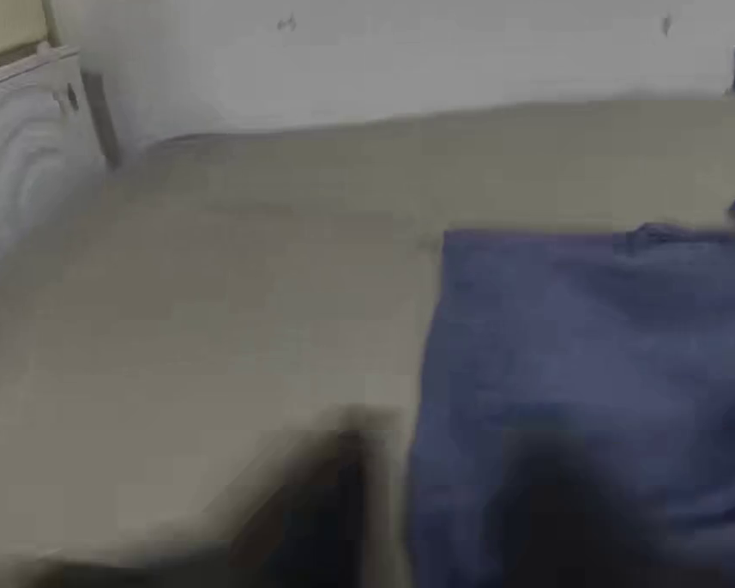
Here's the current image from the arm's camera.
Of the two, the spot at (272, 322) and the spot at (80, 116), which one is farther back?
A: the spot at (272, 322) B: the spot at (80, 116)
B
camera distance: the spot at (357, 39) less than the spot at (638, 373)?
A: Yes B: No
B
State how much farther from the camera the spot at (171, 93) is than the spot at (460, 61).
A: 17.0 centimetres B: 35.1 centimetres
A
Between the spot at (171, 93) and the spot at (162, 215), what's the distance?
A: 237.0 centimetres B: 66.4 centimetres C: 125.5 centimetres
B
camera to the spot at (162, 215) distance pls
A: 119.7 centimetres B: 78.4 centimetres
B
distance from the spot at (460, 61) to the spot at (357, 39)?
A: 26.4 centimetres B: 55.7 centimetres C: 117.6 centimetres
A
